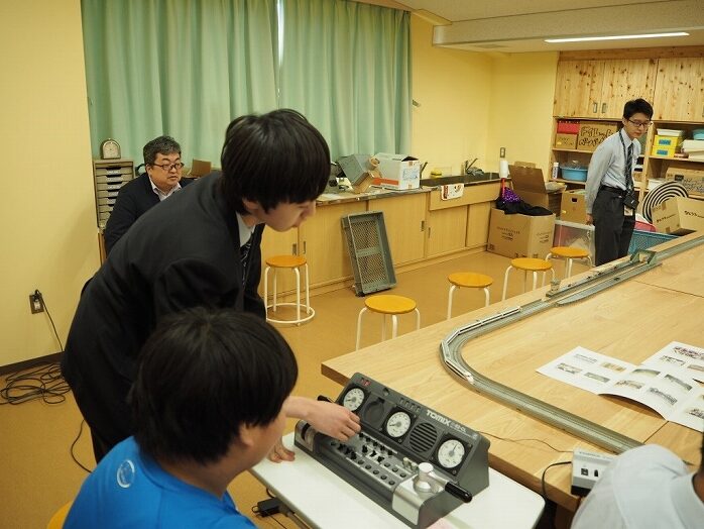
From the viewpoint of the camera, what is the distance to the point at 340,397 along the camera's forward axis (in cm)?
142

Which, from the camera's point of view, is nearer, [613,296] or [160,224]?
[160,224]

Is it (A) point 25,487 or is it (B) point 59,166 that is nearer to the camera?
(A) point 25,487

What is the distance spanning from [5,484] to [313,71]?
374 centimetres

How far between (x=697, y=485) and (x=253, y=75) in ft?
13.8

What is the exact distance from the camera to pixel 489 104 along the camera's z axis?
274 inches

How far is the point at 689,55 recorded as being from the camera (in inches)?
212

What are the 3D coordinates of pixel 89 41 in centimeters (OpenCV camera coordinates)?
(-165, -140, 364)

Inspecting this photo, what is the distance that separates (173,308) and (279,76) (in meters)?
3.95

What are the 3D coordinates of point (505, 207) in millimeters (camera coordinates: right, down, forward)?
(1587, -588, 5965)

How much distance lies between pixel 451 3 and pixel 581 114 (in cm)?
208

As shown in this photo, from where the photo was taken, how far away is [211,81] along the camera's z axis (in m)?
4.23

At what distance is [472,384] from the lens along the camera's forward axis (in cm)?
162

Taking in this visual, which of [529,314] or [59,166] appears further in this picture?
[59,166]

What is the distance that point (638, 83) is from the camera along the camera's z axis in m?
5.75

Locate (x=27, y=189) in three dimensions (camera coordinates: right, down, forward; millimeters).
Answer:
(-1766, -409, 3148)

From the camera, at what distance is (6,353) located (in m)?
3.25

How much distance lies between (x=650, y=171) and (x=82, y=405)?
587 cm

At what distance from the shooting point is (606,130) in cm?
602

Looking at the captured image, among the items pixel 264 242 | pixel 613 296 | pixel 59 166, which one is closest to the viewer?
pixel 613 296

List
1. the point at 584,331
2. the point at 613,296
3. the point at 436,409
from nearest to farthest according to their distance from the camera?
the point at 436,409, the point at 584,331, the point at 613,296

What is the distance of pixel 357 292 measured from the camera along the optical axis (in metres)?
4.68

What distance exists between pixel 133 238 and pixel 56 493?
163cm
